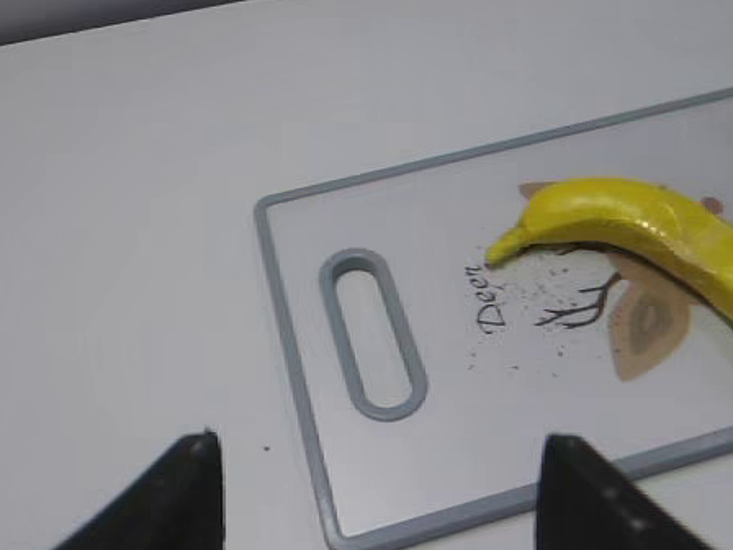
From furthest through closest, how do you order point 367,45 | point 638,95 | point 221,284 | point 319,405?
1. point 367,45
2. point 638,95
3. point 221,284
4. point 319,405

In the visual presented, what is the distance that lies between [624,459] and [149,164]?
0.315 meters

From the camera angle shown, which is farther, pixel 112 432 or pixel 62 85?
pixel 62 85

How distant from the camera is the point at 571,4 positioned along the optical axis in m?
0.562

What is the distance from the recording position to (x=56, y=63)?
0.551 meters

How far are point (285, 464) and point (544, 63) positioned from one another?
0.314 metres

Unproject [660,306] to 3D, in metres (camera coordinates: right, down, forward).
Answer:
(0.147, 0.016, 0.405)

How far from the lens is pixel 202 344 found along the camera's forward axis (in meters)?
0.411

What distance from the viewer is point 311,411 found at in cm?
38.0

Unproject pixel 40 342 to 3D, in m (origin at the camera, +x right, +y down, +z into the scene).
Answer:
(-0.168, 0.035, 0.416)

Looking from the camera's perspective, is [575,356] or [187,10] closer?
[575,356]

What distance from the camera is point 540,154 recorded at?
474mm

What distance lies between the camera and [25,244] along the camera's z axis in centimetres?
45.5

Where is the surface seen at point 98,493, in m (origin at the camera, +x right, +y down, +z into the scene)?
(-0.122, 0.099, 0.366)

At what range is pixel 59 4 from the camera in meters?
0.581

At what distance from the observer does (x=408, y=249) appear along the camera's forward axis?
0.435 meters

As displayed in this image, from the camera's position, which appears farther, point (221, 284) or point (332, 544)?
point (221, 284)

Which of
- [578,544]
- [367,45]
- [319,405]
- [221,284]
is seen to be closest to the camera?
[578,544]

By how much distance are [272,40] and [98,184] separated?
161mm

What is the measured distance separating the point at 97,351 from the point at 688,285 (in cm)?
30.3

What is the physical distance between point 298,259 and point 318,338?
52 millimetres

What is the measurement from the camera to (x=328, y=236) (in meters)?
0.444

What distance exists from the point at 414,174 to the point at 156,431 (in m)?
0.203
